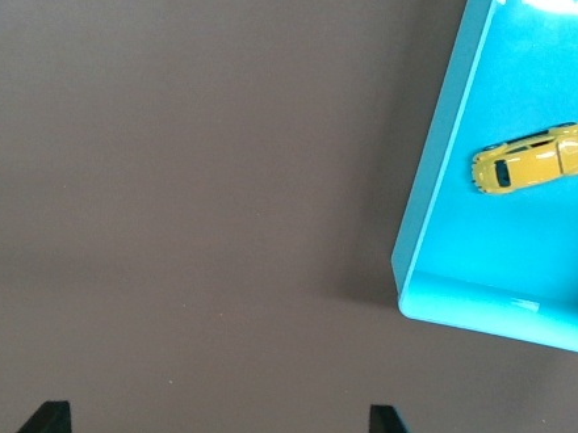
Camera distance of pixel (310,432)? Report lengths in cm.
I'd estimate 60.5 cm.
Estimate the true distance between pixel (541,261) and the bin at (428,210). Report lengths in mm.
About 192 mm, straight-line.
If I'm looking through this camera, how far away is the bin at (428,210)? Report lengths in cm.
Approximately 43.3 cm.
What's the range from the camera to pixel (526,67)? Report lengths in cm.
49.3 cm or so.
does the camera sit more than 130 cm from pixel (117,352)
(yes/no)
no
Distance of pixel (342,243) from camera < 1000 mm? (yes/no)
yes
